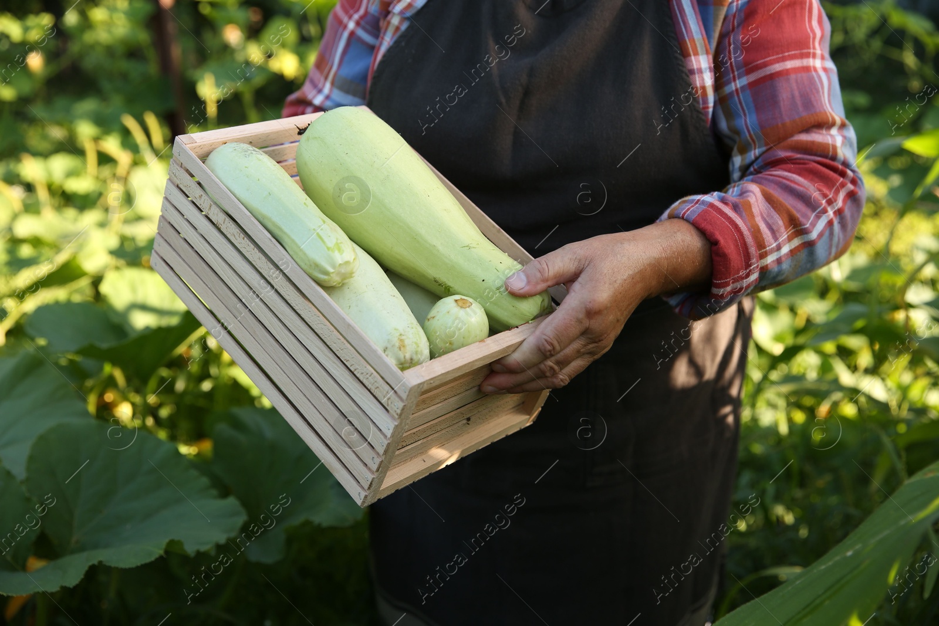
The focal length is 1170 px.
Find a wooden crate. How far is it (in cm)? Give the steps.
Location: (319, 336)
Edge pixels: (167, 189), (463, 454)
Size in the image = √((463 − 167)² + (454 − 189)²) = 397 px
True size ≈ 31.2 cm
Distance = focal length × true size / size in the image = 1170 × 31.2 / 397 = 91.9 cm
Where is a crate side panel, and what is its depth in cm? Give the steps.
Location: (291, 319)
Edge pixels: (167, 186), (389, 433)
Size in the image = √((389 − 167)² + (433 − 186)²) = 332 px
True size ≈ 25.4 cm
Distance = focal length × true size / size in the image = 1170 × 25.4 / 332 = 89.5 cm
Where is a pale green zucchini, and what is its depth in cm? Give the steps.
Location: (406, 214)
Edge pixels: (308, 128), (526, 321)
Size in the image = √((526 − 308)² + (321 − 128)²) = 291 px
True size ≈ 23.6 cm
Distance = focal length × true size / size in the image = 1170 × 23.6 / 291 = 94.9 cm
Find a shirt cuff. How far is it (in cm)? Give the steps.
Location: (722, 255)
Edge pixels: (713, 193), (720, 311)
Size in the image = √((720 − 713)² + (311 − 193)²) = 118 px
True size ≈ 9.7 cm
Distance = focal length × true size / size in the image = 1170 × 9.7 / 118 = 96.2 cm
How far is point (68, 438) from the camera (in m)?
1.228
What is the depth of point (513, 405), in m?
1.004
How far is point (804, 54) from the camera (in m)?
0.987
